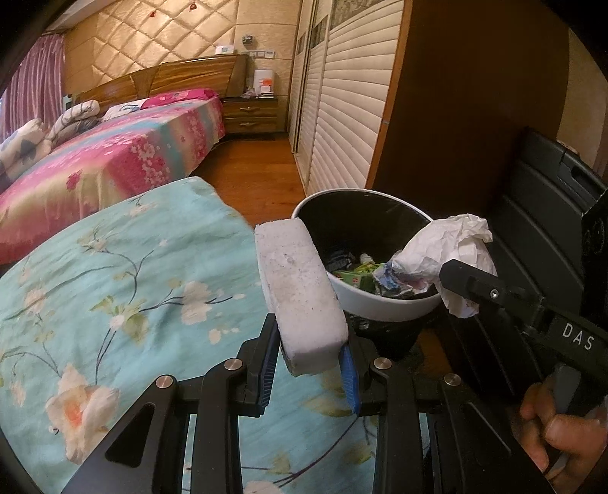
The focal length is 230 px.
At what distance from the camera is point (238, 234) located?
267mm

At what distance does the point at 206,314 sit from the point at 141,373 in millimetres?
73

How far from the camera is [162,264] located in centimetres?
21.7

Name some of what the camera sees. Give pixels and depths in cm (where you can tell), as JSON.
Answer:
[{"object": "long white foam block", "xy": [300, 293], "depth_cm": 10.6}, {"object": "slatted wardrobe", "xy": [342, 106], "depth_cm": 62.6}, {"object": "pink floral bed", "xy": [106, 167]}, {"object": "wooden nightstand", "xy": [249, 118], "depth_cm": 168.1}, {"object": "white trash bin", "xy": [384, 304], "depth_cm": 16.5}, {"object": "teal floral bedspread", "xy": [114, 289], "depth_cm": 18.3}]

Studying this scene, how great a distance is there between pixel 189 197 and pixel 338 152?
1.779ft

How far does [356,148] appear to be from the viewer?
0.56 meters

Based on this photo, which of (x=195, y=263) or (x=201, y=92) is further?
(x=201, y=92)

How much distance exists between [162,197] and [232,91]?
192.6cm

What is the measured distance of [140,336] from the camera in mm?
150

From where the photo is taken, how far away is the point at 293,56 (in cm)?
152.8

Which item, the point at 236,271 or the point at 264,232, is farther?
the point at 236,271

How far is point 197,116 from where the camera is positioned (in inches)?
40.75

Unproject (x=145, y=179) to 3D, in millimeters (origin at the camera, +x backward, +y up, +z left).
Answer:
(-605, 265, 519)

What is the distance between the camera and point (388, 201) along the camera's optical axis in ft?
0.98

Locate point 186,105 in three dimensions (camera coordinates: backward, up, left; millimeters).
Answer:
(-1058, 929, 718)

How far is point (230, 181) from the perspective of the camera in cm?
129.2

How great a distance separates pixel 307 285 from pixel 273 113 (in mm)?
2036

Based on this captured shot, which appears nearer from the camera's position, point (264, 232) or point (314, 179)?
point (264, 232)
